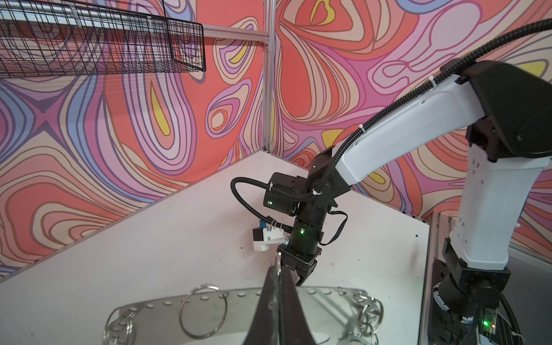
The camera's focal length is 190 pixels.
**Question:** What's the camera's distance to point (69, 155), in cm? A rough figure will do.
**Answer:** Roughly 45 centimetres from the viewpoint.

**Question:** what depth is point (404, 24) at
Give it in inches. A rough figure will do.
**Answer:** That's 21 inches.

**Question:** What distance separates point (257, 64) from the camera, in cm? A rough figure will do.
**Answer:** I'd estimate 80 centimetres.

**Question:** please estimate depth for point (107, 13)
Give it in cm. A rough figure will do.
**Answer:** About 39 centimetres.

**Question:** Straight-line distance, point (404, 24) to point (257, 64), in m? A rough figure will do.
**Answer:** It's about 0.51 metres.

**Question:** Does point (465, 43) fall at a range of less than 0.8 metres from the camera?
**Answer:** Yes.

